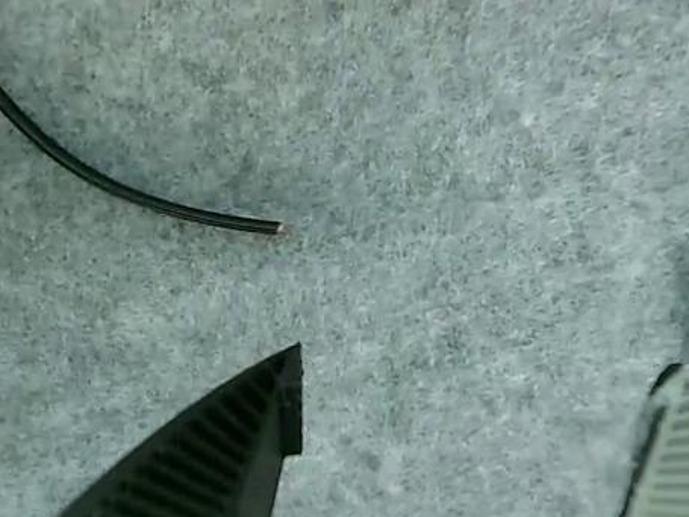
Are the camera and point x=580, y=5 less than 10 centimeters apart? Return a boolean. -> false
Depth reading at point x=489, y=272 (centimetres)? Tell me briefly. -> Roughly 18 centimeters from the viewpoint.
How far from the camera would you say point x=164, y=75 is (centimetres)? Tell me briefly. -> 17 centimeters, roughly.
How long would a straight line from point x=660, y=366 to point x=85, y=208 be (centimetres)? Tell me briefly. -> Roughly 16 centimeters in a straight line.
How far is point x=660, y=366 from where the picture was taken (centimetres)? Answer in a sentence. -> Point x=660, y=366 sits about 18 centimeters away.
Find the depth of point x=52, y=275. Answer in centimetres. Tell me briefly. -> Depth: 19 centimeters.
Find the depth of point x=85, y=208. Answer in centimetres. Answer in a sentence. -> The depth is 19 centimeters.
